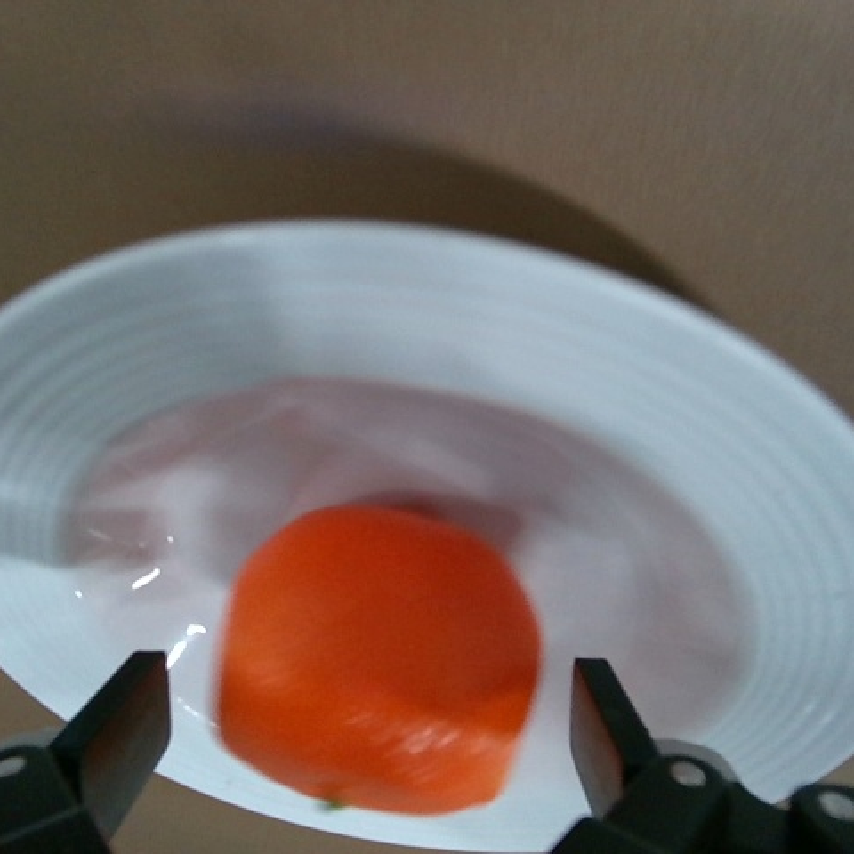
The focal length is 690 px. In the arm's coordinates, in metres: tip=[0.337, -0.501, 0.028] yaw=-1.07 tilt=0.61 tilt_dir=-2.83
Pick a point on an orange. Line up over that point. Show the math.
Orange: at (379, 662)
Going straight down, the gripper lands at: (392, 584)
Error right in the image ≈ 0.007 m
Error up in the image ≈ 0.040 m (measured in the arm's xy plane; from this camera angle, the point appears below the landing spot)
Image right, in the arm's axes = (cos(yaw), sin(yaw)) = (cos(-1.07), sin(-1.07)) = (0.480, -0.877)
Image up, in the arm's axes = (-sin(yaw), cos(yaw)) = (0.877, 0.480)
Move = error right × image right + error up × image up = 0.007 × (0.480, -0.877) + 0.040 × (0.877, 0.480) = (0.038, 0.013) m
Goal = tip + move = (0.337, -0.501) + (0.038, 0.013) = (0.375, -0.488) m
Distance to move = √(0.038² + 0.013²) = 0.040 m
Lined up already (within 0.02 m)? 0.040 ≥ 0.02, so no
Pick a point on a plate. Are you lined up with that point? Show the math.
Plate: at (712, 538)
Going straight down, the gripper lands at: (392, 584)
Error right in the image ≈ 0.068 m
Error up in the image ≈ 0.051 m
Image right, in the arm's axes = (cos(yaw), sin(yaw)) = (cos(-1.07), sin(-1.07)) = (0.480, -0.877)
Image up, in the arm's axes = (-sin(yaw), cos(yaw)) = (0.877, 0.480)
Move = error right × image right + error up × image up = 0.068 × (0.480, -0.877) + 0.051 × (0.877, 0.480) = (0.077, -0.035) m
Goal = tip + move = (0.337, -0.501) + (0.077, -0.035) = (0.414, -0.536) m
Distance to move = √(0.077² + (-0.035)²) = 0.085 m
Lined up (within 0.02 m)? 0.085 ≥ 0.02, so no
